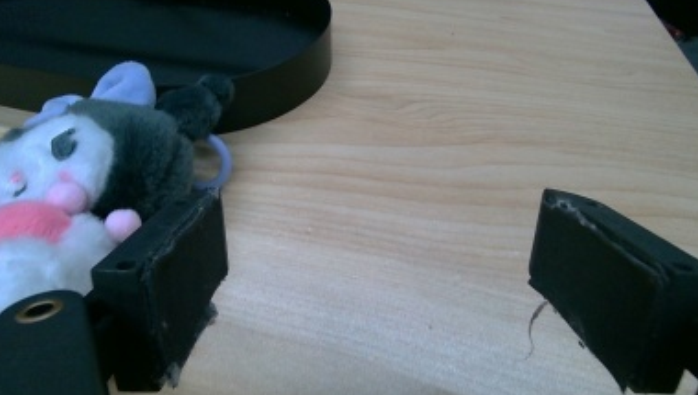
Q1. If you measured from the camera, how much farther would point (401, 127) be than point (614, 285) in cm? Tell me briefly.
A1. About 13.9 cm.

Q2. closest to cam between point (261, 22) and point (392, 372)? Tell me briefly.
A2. Point (392, 372), by the look of it.

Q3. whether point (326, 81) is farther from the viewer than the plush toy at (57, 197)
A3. yes

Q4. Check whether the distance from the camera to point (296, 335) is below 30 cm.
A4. yes

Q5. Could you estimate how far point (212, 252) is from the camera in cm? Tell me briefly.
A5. Depth: 8.8 cm.

